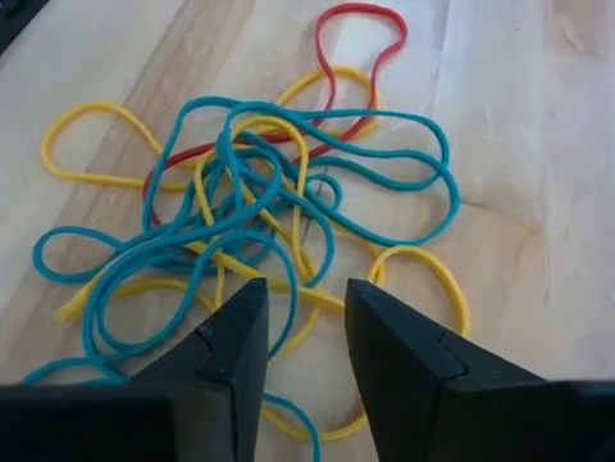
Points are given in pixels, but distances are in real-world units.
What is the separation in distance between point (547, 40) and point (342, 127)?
4.36 inches

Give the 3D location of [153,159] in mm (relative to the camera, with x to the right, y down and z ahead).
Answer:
(-57, -26, 149)

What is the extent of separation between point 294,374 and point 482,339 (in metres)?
0.056

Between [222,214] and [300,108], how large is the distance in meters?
0.060

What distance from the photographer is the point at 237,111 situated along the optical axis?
0.464 feet

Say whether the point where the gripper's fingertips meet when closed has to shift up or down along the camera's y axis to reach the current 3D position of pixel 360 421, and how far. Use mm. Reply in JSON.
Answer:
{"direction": "down", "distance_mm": 32}

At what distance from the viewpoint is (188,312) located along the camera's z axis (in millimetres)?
123

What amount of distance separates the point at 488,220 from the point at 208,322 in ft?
0.352

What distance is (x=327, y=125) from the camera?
6.35 inches

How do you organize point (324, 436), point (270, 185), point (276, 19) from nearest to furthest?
1. point (324, 436)
2. point (270, 185)
3. point (276, 19)

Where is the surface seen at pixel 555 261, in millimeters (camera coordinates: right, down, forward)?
(80, 10, 141)

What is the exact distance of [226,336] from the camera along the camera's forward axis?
2.84 inches

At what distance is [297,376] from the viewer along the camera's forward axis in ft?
0.383

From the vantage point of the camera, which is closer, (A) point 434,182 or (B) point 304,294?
(B) point 304,294

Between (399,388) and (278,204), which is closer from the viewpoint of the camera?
(399,388)

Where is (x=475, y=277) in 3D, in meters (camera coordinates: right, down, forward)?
(0.053, 0.015, 0.136)

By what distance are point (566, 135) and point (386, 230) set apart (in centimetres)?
8.7

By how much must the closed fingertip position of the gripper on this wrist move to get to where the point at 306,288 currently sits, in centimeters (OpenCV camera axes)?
(-0.2, 0.0, 1.9)

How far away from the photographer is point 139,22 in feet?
0.607

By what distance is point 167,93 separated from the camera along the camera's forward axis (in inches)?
6.49

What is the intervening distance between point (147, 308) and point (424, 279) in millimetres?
85

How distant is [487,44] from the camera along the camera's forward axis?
0.628ft

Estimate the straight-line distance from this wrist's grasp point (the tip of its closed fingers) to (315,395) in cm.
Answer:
2.8

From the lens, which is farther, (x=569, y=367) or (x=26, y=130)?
(x=26, y=130)

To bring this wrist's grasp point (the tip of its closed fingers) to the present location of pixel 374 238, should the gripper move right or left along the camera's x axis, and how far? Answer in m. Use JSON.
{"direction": "right", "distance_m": 0.019}

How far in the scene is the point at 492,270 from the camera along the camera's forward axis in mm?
137

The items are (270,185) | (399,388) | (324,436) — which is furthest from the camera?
(270,185)
